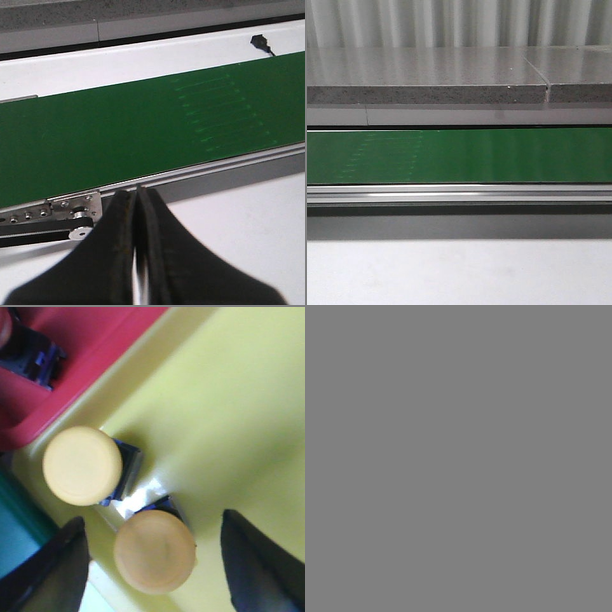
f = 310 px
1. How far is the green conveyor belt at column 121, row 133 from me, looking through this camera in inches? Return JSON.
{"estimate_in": 14.4}
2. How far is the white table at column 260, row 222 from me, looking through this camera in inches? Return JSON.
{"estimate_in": 15.2}
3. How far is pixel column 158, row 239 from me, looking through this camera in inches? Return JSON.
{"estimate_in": 3.1}
